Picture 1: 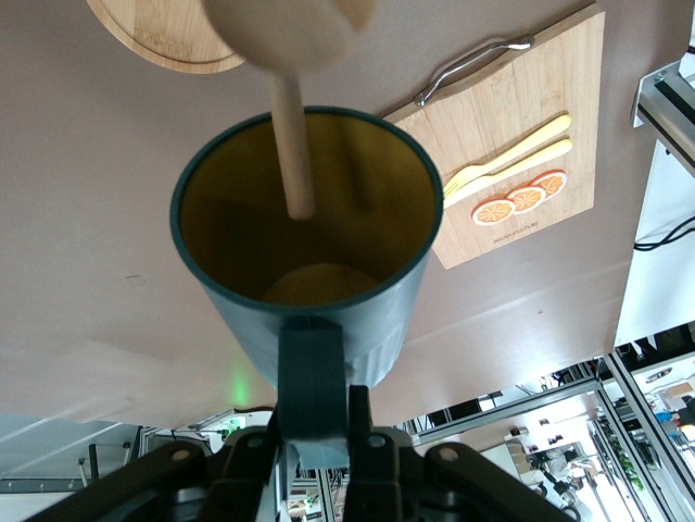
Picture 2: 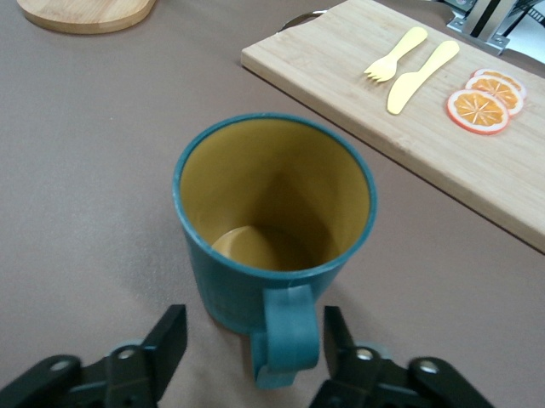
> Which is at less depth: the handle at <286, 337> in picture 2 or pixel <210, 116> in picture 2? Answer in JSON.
{"value": "handle at <286, 337> in picture 2"}
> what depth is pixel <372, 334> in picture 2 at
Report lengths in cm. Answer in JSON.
{"value_cm": 19.9}
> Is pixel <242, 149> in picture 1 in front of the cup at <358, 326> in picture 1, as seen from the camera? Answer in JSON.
{"value": false}
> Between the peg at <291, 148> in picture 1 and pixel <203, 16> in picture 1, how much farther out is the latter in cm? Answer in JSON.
{"value_cm": 17.1}
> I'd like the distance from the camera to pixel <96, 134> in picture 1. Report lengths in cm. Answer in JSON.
{"value_cm": 37.8}
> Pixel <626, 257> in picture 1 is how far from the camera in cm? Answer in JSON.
{"value_cm": 84.4}
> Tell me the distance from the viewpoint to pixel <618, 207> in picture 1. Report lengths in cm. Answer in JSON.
{"value_cm": 67.7}
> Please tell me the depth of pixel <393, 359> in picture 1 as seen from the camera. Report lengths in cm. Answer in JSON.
{"value_cm": 16.6}
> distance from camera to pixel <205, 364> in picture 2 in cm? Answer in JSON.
{"value_cm": 17.8}
